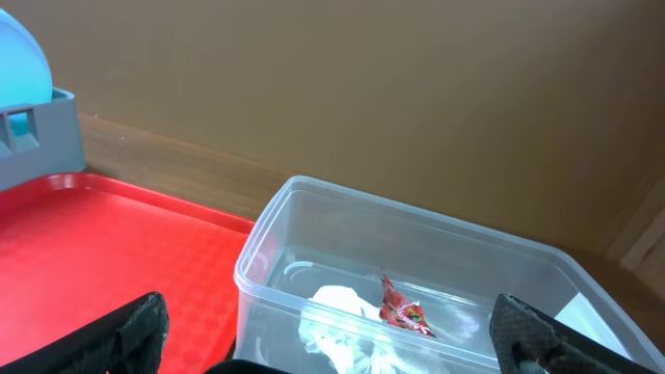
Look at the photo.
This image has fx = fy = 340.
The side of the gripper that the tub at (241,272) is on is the left.
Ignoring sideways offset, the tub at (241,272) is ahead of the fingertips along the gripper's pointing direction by 10 centimetres.
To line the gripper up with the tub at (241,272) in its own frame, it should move 6 centimetres to the left and 7 centimetres down.
